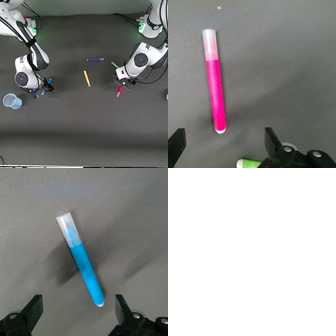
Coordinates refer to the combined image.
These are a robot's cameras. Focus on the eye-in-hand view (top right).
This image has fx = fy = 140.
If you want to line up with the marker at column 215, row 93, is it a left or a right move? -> Left
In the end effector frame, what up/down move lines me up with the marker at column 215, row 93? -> Up 2.0 inches
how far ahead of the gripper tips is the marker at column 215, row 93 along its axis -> About 0.5 inches
